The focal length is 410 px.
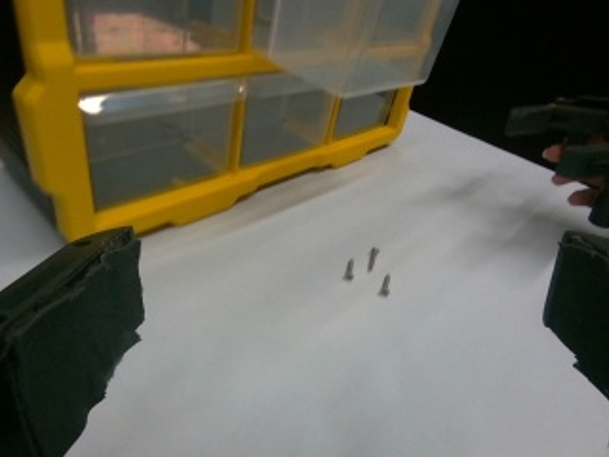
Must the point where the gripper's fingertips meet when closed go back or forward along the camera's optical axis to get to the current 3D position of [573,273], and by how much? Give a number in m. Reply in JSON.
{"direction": "back", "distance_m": 0.031}

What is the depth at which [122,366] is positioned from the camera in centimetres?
21.5

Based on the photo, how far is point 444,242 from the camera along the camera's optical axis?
36.5 centimetres

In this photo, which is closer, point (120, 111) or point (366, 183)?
point (120, 111)

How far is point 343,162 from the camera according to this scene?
1.460 ft

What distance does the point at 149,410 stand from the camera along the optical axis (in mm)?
200

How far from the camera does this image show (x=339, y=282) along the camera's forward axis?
29.8cm

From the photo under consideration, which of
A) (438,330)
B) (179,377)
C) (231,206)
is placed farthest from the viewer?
(231,206)

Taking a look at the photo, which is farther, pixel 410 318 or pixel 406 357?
pixel 410 318

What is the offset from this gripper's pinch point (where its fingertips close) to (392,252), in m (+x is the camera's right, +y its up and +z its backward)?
(0.063, -0.012, -0.226)

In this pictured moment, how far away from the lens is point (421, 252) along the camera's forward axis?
1.136 ft

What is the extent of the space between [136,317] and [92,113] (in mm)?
181

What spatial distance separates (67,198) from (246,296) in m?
0.121

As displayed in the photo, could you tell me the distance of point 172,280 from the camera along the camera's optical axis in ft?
0.885

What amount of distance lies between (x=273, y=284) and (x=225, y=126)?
0.126 metres

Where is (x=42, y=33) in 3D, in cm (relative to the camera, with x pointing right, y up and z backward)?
(-12.3, 9.2, -19.3)

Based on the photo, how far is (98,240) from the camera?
0.079 metres

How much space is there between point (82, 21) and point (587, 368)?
249 millimetres

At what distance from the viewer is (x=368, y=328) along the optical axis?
268mm

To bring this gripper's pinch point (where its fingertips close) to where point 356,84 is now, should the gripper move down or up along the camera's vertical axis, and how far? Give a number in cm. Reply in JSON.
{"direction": "up", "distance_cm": 9.9}

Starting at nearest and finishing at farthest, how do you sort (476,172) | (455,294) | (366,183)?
1. (455,294)
2. (366,183)
3. (476,172)

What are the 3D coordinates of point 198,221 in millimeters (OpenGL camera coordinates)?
(-83, 5, -324)

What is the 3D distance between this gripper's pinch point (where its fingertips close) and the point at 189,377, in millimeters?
144

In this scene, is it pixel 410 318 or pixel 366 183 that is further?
pixel 366 183

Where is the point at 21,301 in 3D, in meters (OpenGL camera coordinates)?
(-0.041, -0.011, -0.059)

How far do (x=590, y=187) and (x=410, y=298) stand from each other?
0.248m

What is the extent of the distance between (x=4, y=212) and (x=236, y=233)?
164mm
